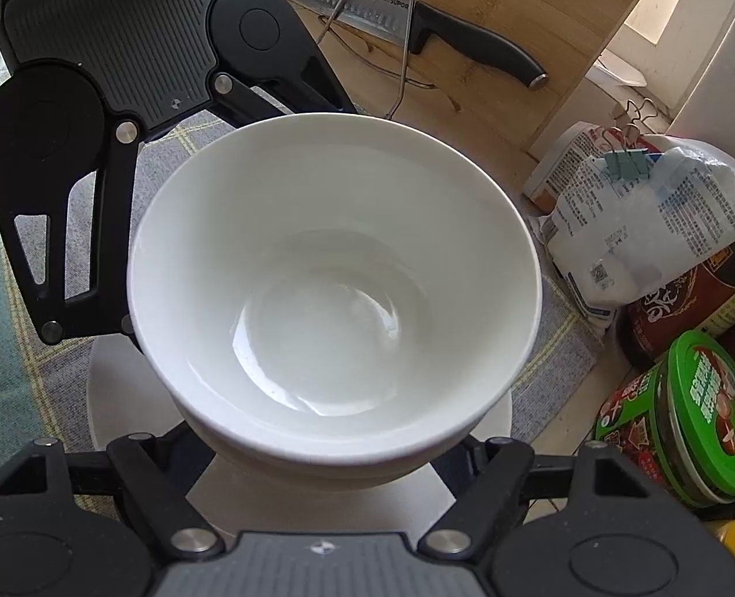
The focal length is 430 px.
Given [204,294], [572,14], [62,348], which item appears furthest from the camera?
[572,14]

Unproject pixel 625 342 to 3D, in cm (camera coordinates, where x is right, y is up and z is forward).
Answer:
(19.8, -3.1, 28.5)

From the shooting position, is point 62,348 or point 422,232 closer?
point 422,232

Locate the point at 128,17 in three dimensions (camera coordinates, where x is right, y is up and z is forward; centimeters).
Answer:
(-7.5, 9.5, 10.3)

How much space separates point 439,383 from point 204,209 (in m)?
0.08

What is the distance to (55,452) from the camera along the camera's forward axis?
0.07 meters

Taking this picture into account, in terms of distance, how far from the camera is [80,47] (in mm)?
95

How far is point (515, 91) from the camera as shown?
28.8 cm

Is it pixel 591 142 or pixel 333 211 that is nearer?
pixel 333 211

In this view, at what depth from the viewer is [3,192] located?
0.09 metres

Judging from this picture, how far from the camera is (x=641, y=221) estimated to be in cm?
24.1

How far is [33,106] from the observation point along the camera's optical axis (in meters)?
0.09

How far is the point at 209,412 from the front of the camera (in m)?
0.08

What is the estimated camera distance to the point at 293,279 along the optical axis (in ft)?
0.47

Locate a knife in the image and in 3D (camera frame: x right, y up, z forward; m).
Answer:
(474,40), at (0.088, 0.199, 0.284)

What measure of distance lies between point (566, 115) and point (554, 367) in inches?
8.60

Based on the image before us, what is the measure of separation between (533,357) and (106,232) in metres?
0.24

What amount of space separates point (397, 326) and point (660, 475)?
17.7 centimetres
